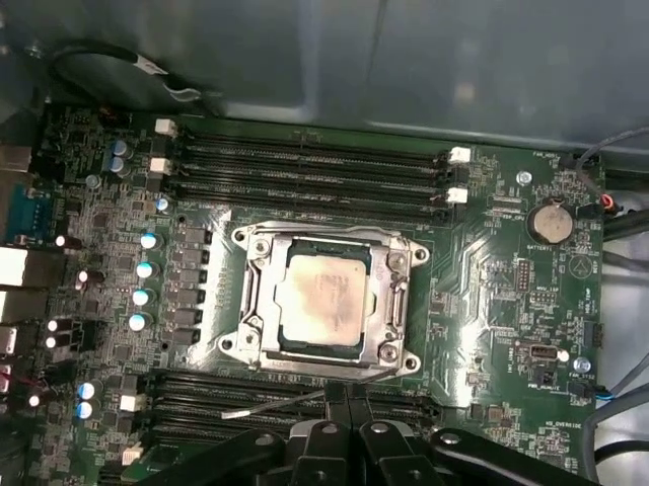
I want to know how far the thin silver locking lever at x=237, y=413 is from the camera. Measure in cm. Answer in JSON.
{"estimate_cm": 19.6}
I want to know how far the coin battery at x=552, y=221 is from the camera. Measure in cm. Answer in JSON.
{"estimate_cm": 20.5}
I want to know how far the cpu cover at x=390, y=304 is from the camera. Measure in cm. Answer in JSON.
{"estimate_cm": 20.1}
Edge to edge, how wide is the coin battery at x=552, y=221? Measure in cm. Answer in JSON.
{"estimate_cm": 2.4}
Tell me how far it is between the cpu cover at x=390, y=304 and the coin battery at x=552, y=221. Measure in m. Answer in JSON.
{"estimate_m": 0.094}
